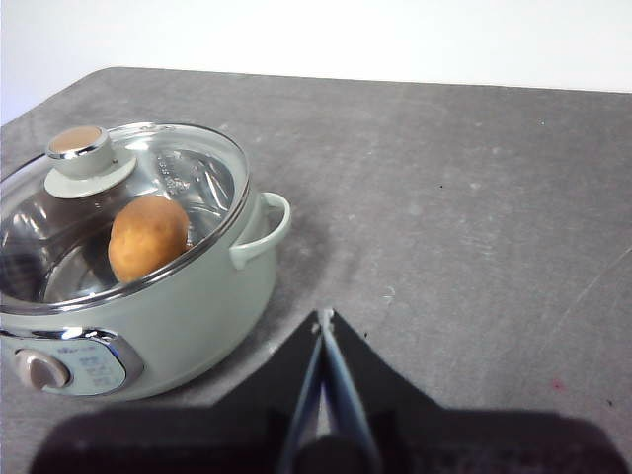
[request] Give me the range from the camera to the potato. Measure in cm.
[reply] 38.2 cm
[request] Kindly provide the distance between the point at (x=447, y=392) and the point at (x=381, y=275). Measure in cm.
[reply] 13.7 cm
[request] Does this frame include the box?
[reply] no
